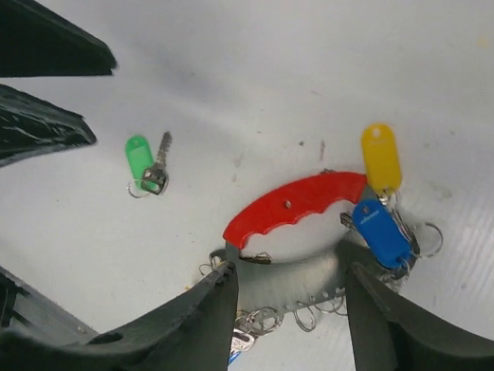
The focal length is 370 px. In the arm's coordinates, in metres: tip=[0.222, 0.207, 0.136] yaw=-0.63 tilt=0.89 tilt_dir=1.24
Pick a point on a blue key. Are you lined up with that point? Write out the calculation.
Blue key: pixel (375, 224)
Where the gripper would land if lowered straight down: (350, 245)
Error right in the picture ~ 0.018 m
Error up in the picture ~ 0.016 m
Picture right, in the arm's axes = (cos(yaw), sin(yaw)) = (cos(-0.63), sin(-0.63)) = (0.808, -0.589)
Picture up, in the arm's axes = (-sin(yaw), cos(yaw)) = (0.589, 0.808)
Move = error right * picture right + error up * picture up = 0.018 * (0.808, -0.589) + 0.016 * (0.589, 0.808) = (0.024, 0.002) m
New position = tip + move = (0.222, 0.207) + (0.024, 0.002) = (0.246, 0.209) m
Distance to move = sqrt(0.024**2 + 0.002**2) = 0.024 m
Lined up (within 0.02 m)? 0.024 >= 0.02, so no
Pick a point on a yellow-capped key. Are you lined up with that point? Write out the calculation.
Yellow-capped key: pixel (379, 145)
Where the gripper would land if lowered straight down: (350, 245)
Error right in the picture ~ 0.019 m
Error up in the picture ~ 0.069 m
Picture right, in the arm's axes = (cos(yaw), sin(yaw)) = (cos(-0.63), sin(-0.63)) = (0.808, -0.589)
Picture up, in the arm's axes = (-sin(yaw), cos(yaw)) = (0.589, 0.808)
Move = error right * picture right + error up * picture up = 0.019 * (0.808, -0.589) + 0.069 * (0.589, 0.808) = (0.056, 0.045) m
New position = tip + move = (0.222, 0.207) + (0.056, 0.045) = (0.278, 0.252) m
Distance to move = sqrt(0.056**2 + 0.045**2) = 0.072 m
Lined up (within 0.02 m)? 0.072 >= 0.02, so no
